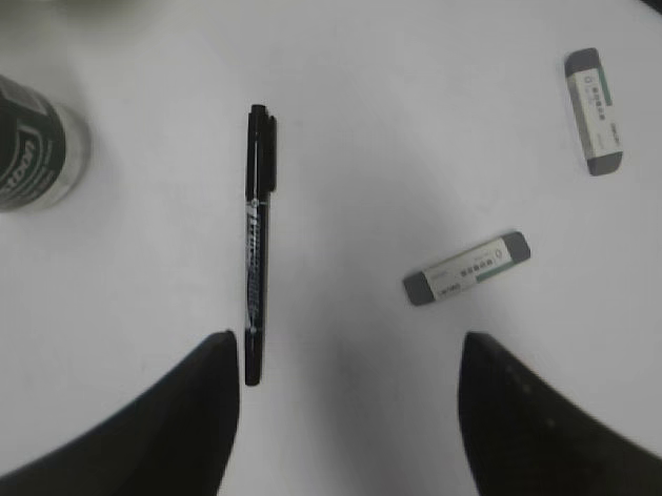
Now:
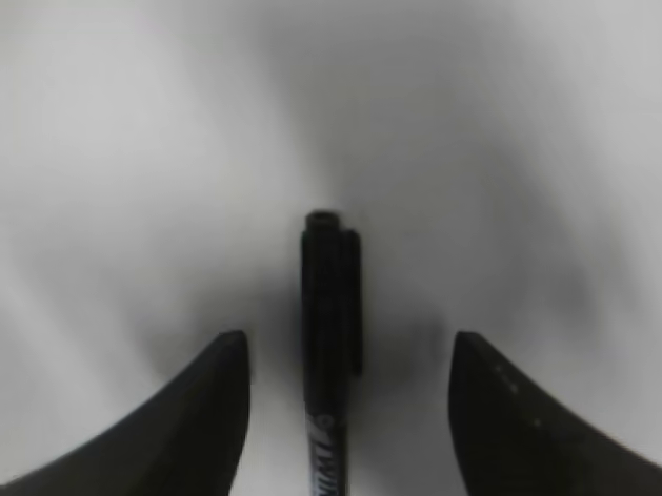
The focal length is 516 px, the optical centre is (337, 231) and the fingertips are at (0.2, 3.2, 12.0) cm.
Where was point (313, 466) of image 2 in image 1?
[247, 231]
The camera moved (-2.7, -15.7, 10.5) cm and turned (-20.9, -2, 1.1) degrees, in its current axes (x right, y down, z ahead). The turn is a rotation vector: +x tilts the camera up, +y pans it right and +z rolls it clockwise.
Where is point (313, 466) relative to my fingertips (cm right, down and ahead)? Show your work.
In image 1: (247, 231)
Lens distortion: small
Without the rotation = (247, 231) rotated by (20.9, 2, -1.1) degrees = (258, 36)
Parallax in y = 36 − 466 = -430 px
Pixels from centre = 36 − 231 = -195 px
Depth = (focal length × move down − pixels from centre × move ahead) / parallax = (516 × (-15.7) − (-195) × 10.5) / (-430) = (-8101.2 − (-2047.5)) / (-430) = -6053.7 / (-430) = 14.1 cm
Right of the camera = (x − centre x) × depth / focal length = (313 − 337) × 14.1 / 516 = -0.7 cm
Down from the camera = (y − centre y) × depth / focal length = (466 − 231) × 14.1 / 516 = 6.4 cm
Offset = (right, down, depth) − fingertips = (-0.7, 6.4, 14.1) − (0.2, 3.2, 12.0) = (-0.9, 3.2, 2.1) cm
Between the fingers? no
